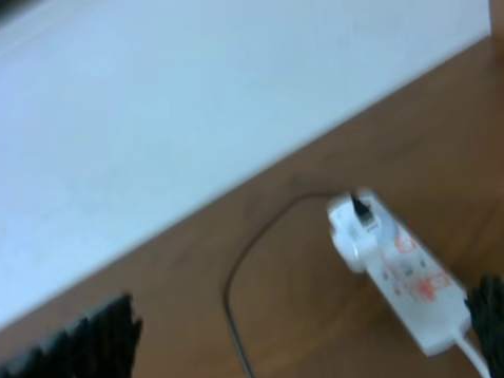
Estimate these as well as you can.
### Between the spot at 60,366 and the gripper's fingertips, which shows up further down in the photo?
the spot at 60,366

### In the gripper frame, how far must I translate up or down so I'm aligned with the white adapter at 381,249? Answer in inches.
down 5.6 in

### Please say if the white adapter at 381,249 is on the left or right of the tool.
right

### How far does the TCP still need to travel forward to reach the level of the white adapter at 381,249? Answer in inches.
approx. 9.4 in

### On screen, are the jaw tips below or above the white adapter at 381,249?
below

